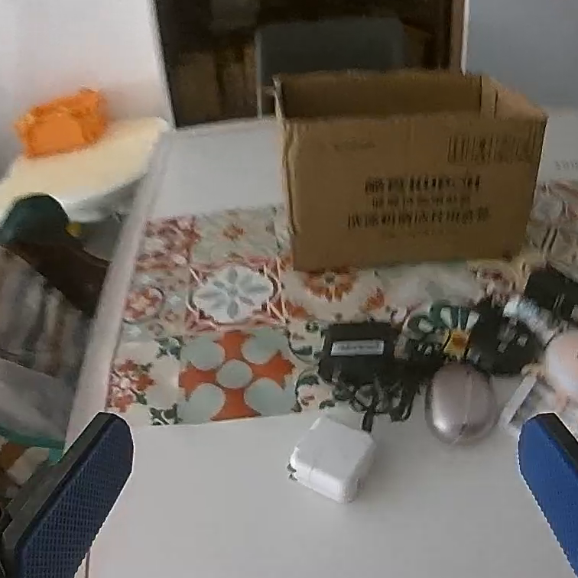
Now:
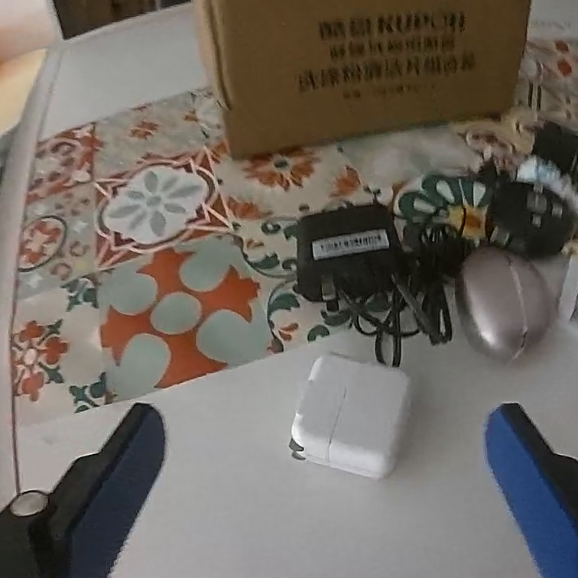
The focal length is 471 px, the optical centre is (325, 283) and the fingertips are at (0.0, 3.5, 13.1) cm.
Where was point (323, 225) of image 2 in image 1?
[342, 331]
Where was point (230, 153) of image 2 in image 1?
[293, 265]
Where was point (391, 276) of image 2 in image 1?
[374, 373]
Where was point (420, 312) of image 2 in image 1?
[388, 399]
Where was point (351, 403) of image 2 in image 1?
[331, 448]
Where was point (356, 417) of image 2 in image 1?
[333, 458]
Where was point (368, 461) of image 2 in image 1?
[334, 488]
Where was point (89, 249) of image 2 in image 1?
[179, 318]
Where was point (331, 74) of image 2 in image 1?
[372, 218]
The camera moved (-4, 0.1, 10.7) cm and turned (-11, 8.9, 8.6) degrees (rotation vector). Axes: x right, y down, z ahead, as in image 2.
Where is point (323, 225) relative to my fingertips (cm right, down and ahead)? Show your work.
In image 1: (342, 331)
Lens distortion: small
Without the rotation = (342, 331) rotated by (11, -8.9, -8.6) degrees = (269, 243)
Shift in x = 269 - 323 = -54 px
Pixels from centre = 269 - 325 = -56 px
Depth = (focal length · move right - pixels from centre · move ahead) / shift = (471 · (-4) - (-56) · 10.7) / (-54) = (-1884 - (-599.2)) / (-54) = -1284.8 / (-54) = 23.8 cm
Right of the camera = (x - centre x) · depth / focal length = (323 - 325) · 23.8 / 471 = -0.1 cm
Down from the camera = (y - centre y) · depth / focal length = (225 - 283) · 23.8 / 471 = -2.9 cm
Offset = (right, down, depth) - fingertips = (-0.1, -2.9, 23.8) - (0.0, 3.5, 13.1) = (-0.1, -6.4, 10.7) cm
Would closing now pinch that exact spot? no
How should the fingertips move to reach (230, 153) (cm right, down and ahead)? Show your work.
In image 1: (293, 265)
Lens distortion: too large to triangulate
Depth by eye ≈ 31.0 cm
Right of the camera ≈ -6.5 cm
Down from the camera ≈ -8.9 cm
Offset = (right, down, depth) - fingertips = (-6.5, -8.9, 31.0) - (0.0, 3.5, 13.1) = (-6.5, -12.4, 17.9) cm
Would closing now pinch that exact spot? no
